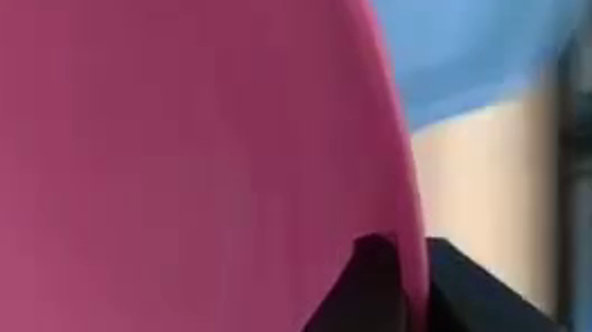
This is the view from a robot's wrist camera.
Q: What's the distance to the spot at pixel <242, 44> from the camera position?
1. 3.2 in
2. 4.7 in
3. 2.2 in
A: 2
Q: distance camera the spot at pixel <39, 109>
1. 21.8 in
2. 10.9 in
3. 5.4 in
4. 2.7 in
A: 3
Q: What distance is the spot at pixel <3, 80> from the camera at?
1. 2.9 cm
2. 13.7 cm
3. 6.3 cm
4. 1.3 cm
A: 2
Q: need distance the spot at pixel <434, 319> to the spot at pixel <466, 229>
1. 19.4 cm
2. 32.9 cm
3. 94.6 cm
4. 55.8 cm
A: 2
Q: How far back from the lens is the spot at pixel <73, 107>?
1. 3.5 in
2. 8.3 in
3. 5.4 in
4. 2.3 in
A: 3
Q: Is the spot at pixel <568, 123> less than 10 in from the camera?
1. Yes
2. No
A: 2
